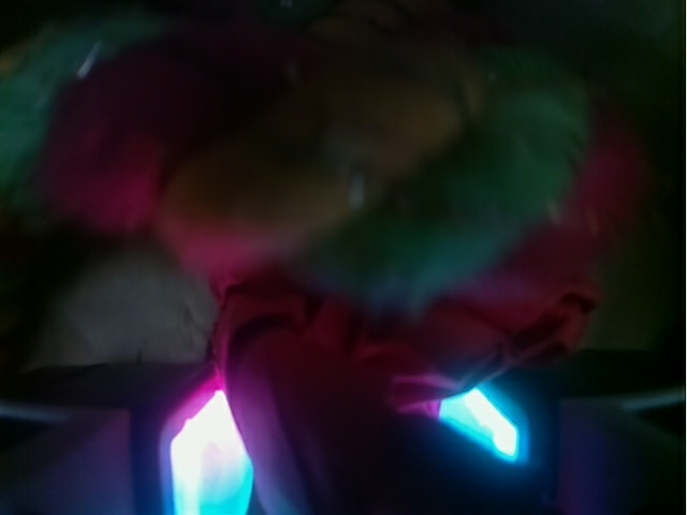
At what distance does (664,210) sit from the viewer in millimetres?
77

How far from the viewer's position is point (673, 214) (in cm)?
7.7

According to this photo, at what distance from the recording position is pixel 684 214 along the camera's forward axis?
7.8 cm

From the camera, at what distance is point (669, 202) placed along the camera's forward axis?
0.253 feet

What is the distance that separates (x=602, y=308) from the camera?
0.08m

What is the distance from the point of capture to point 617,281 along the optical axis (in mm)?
78

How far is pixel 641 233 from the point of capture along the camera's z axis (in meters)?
0.08

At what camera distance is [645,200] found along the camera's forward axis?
0.08m
